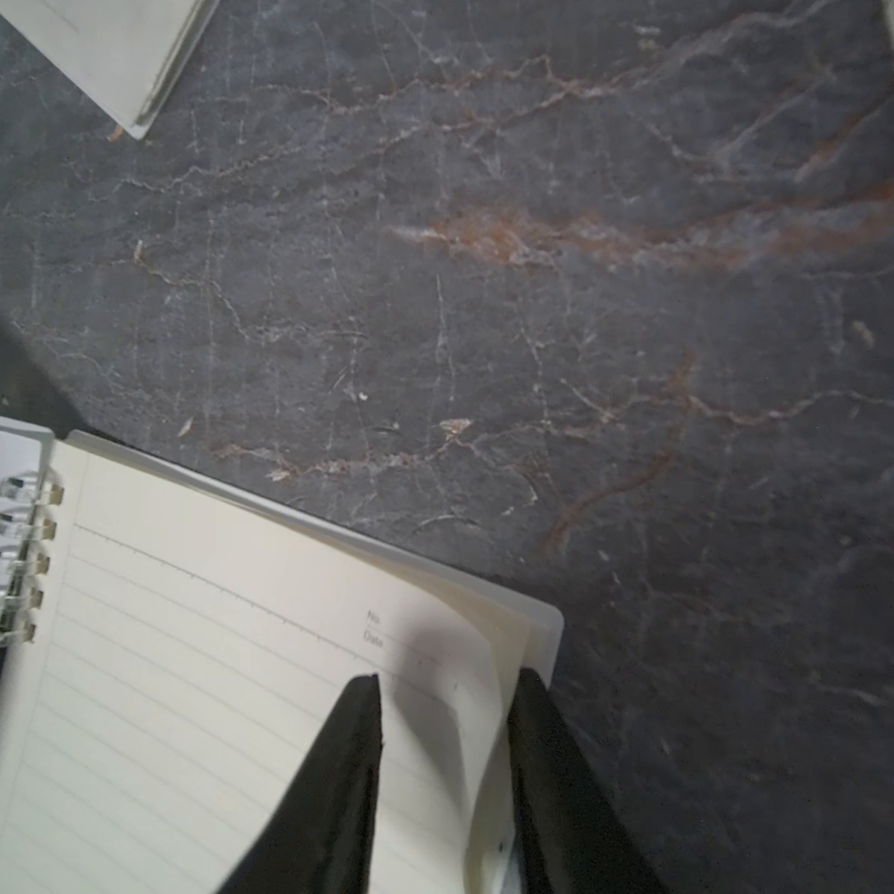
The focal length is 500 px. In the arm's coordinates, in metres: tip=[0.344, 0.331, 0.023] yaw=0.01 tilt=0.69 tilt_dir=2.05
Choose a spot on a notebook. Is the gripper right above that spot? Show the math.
Notebook: pixel (188, 612)
Spot straight below the gripper: (464, 700)
Gap right in the picture ≈ -0.077 m
Gap up in the picture ≈ 0.012 m
Picture right, in the arm's axes = (cos(yaw), sin(yaw)) = (cos(0.01), sin(0.01)) = (1.000, 0.010)
Picture up, in the arm's axes = (-sin(yaw), cos(yaw)) = (-0.010, 1.000)
Move = gap right · picture right + gap up · picture up = -0.077 · (1.000, 0.010) + 0.012 · (-0.010, 1.000) = (-0.077, 0.011) m
Goal = tip + move = (0.344, 0.331) + (-0.077, 0.011) = (0.267, 0.342) m
Length of the move = √((-0.077)² + 0.011²) = 0.078 m
Lined up (within 0.02 m)? 0.078 ≥ 0.02, so no
